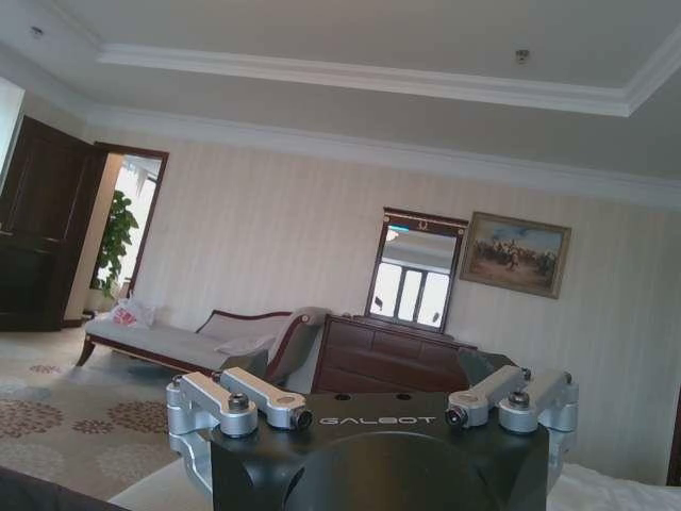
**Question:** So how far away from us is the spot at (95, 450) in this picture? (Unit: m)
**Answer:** About 2.12 meters

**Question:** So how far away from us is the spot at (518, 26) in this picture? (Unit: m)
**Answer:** About 2.19 meters

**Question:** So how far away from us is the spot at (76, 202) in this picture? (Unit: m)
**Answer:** About 4.26 meters

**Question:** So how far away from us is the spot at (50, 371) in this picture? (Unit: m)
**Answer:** About 3.12 meters

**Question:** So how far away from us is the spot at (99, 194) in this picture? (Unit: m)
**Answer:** About 4.58 meters

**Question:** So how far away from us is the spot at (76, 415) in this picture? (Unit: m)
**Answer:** About 2.47 meters

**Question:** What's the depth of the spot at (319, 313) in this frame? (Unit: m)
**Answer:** About 3.19 meters

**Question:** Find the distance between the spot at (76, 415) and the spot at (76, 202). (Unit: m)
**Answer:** About 2.61 meters

